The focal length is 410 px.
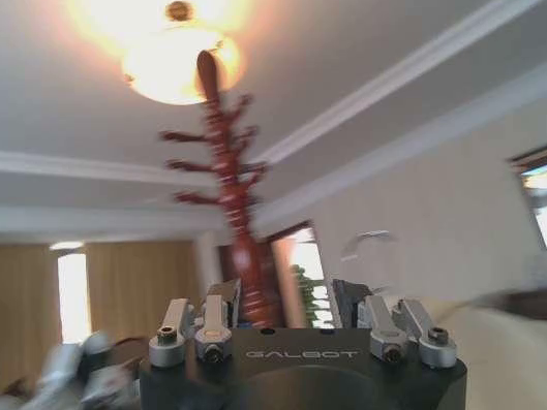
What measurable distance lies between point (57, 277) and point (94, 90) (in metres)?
2.494

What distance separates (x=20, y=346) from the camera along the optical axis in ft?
12.315

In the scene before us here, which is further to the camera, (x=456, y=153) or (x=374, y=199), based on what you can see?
(x=374, y=199)

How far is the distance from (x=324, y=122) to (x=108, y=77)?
5.838 ft

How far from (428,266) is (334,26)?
95.75 inches

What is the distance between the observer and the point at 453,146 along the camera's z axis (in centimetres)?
365.3

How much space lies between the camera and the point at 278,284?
17.415ft

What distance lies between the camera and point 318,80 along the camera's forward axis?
289.1 cm

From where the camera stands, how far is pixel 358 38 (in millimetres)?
2523

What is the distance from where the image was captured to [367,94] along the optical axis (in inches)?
123.02

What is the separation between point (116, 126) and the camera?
9.587 feet

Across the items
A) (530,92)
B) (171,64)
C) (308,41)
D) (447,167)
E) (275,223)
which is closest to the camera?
(171,64)

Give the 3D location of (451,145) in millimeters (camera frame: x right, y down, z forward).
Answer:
(1607, -544, 3661)

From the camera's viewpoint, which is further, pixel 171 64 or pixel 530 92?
pixel 530 92

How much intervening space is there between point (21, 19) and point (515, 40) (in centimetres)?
290.0

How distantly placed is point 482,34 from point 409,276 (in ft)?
7.433

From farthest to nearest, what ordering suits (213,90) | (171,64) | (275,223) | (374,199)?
(275,223)
(374,199)
(171,64)
(213,90)

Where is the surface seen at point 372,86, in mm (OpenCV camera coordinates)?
(755, -908, 3078)

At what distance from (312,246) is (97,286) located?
247.7 centimetres

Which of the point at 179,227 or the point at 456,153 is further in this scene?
the point at 179,227

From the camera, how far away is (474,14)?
2510 millimetres

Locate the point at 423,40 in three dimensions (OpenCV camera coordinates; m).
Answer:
(0.999, -1.098, 2.683)

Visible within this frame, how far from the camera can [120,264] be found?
4648 millimetres
